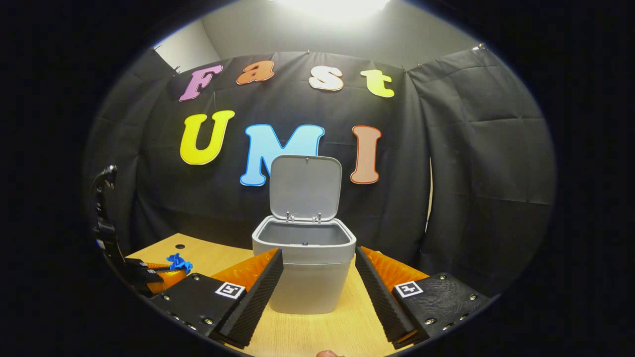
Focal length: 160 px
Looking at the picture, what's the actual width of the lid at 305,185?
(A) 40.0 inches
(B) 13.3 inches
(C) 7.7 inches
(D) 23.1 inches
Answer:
C
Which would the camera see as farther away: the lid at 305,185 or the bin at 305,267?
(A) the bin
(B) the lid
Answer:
B
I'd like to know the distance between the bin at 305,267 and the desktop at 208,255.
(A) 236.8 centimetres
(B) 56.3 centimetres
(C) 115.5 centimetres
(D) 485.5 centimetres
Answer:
B
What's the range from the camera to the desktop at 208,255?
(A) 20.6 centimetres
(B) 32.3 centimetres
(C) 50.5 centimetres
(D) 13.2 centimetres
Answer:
C
